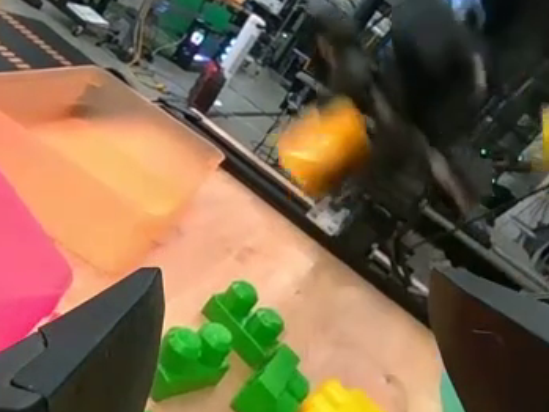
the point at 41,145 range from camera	36.0cm.
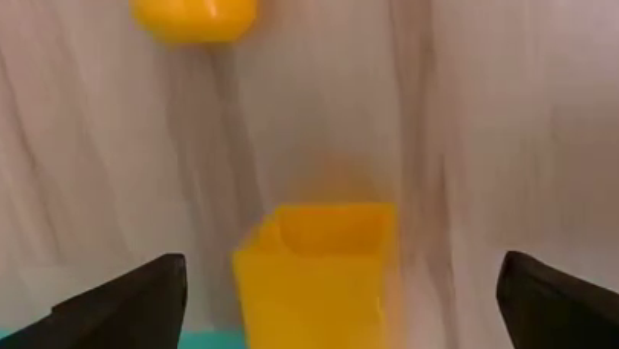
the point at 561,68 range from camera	10.7cm.
